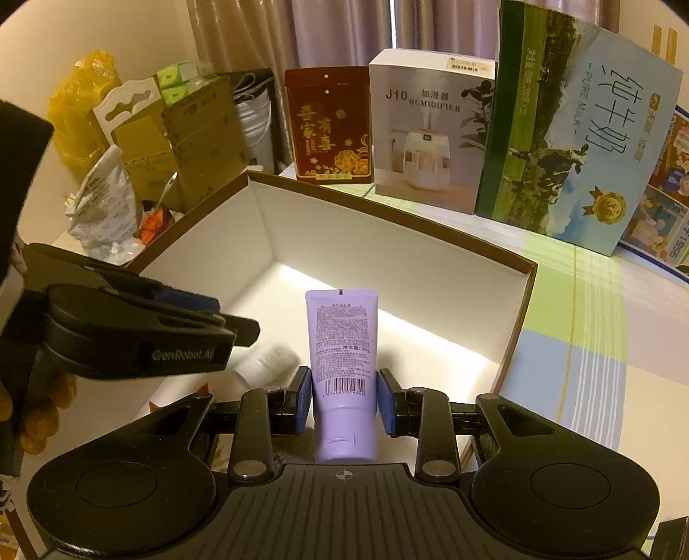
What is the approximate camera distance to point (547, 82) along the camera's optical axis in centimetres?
20.6

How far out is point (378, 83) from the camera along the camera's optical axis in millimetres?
288

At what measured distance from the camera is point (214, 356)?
13.3 cm

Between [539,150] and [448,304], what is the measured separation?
20.6 centimetres

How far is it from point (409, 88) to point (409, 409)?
0.316 m

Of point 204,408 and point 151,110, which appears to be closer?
point 204,408

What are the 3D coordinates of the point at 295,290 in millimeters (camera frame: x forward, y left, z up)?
(319, 50, 7)

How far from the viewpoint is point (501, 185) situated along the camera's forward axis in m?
0.322

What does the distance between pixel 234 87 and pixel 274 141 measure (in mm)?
404

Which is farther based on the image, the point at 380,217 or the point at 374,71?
the point at 374,71

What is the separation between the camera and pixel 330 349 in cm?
13.9

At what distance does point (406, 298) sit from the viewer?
261mm

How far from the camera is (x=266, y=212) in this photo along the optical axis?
0.287 meters

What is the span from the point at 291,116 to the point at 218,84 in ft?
2.685

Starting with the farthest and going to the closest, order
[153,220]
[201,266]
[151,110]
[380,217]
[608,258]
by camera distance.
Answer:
1. [151,110]
2. [153,220]
3. [608,258]
4. [201,266]
5. [380,217]

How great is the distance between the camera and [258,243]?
0.312 meters

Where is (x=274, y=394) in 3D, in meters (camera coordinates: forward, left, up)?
(0.099, 0.023, -0.031)

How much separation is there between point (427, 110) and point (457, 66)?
6.2cm

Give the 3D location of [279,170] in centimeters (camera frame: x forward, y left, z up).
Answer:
(150.1, 32.9, 63.4)

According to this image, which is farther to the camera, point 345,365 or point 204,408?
point 345,365

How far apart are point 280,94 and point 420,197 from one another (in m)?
1.169

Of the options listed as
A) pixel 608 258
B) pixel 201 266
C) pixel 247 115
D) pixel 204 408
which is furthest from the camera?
pixel 247 115

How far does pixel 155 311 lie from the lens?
0.121 meters
